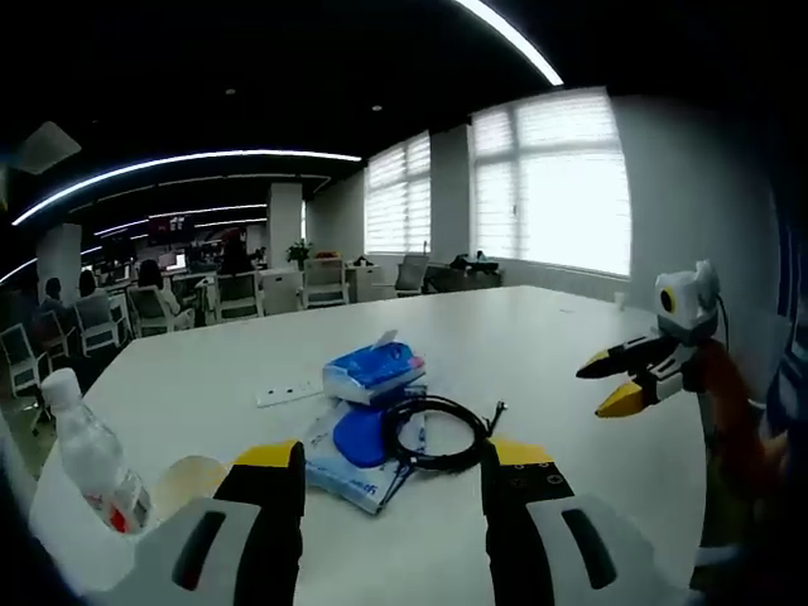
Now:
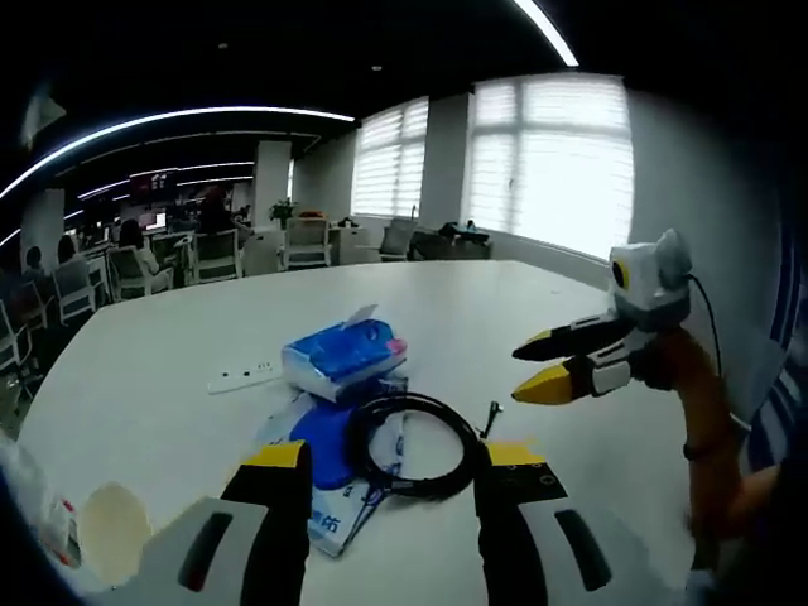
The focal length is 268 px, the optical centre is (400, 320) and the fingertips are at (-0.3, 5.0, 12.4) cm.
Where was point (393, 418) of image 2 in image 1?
[416, 416]
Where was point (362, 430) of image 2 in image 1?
[391, 425]
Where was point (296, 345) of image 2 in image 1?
[335, 362]
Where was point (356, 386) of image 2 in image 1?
[385, 394]
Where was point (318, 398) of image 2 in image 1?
[355, 403]
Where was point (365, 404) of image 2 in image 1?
[393, 406]
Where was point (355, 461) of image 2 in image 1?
[388, 446]
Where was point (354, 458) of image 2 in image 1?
[386, 444]
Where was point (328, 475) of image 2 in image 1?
[367, 457]
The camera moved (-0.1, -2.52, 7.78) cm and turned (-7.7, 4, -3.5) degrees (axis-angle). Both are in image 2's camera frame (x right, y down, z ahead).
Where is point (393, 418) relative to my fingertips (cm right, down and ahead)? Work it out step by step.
Same point in image 1: (416, 416)
Lens distortion: small
Without the rotation = (416, 416) rotated by (7.7, -4, 3.5) degrees = (392, 377)
Shift in y = 377 - 418 = -41 px
Pixels from centre = 377 - 320 = 57 px
Depth = (focal length * move down - pixels from centre * move ahead) / shift = (268 * (-2.52) - 57 * 7.78) / (-41) = (-675.36 - 443.46) / (-41) = -1118.82 / (-41) = 27.3 cm
Right of the camera ~ -0.7 cm
Down from the camera ~ 10.5 cm
From the fingertips = (right, down, depth) - fingertips = (-0.7, 10.5, 27.3) - (-0.3, 5.0, 12.4) = (-0.4, 5.5, 14.9) cm
Would closing now pinch that exact spot? no
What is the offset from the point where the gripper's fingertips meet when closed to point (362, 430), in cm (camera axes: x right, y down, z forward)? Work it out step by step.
Same point in image 1: (391, 425)
Lens distortion: small
Without the rotation = (391, 425) rotated by (7.7, -4, 3.5) degrees = (368, 384)
Shift in y = 384 - 430 = -46 px
Pixels from centre = 384 - 320 = 64 px
Depth = (focal length * move down - pixels from centre * move ahead) / shift = (268 * (-2.52) - 64 * 7.78) / (-46) = (-675.36 - 497.92) / (-46) = -1173.28 / (-46) = 25.5 cm
Right of the camera ~ -3.9 cm
Down from the camera ~ 11.1 cm
From the fingertips = (right, down, depth) - fingertips = (-3.9, 11.1, 25.5) - (-0.3, 5.0, 12.4) = (-3.6, 6.1, 13.1) cm
Would closing now pinch that exact spot? no
